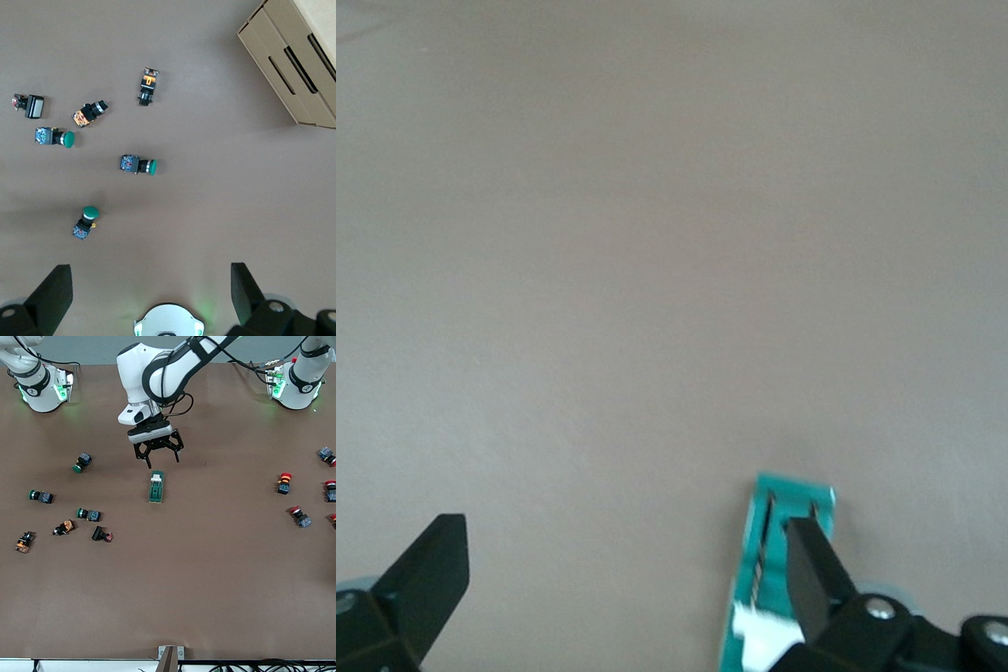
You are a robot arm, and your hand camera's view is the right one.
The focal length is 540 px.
Operator: How long would a straight line from the surface at (882, 219) to the surface at (1004, 511) be? In cm, please. Digits only.
Robot: 20.3
Operator: Distance of the surface at (475, 192) relative to the surface at (796, 325)? In cm, please. Digits only.
Robot: 29.9
Operator: Looking at this photo, would you say the surface at (882, 219) is nearer to the camera than the surface at (790, 547)?
Robot: No
Operator: Please determine whether the surface at (1004, 511) is closer to the camera than the surface at (396, 405).
Robot: Yes
Operator: Estimate how far from the lens the surface at (796, 325) is. In cm, please. Digits only.
Robot: 36.4
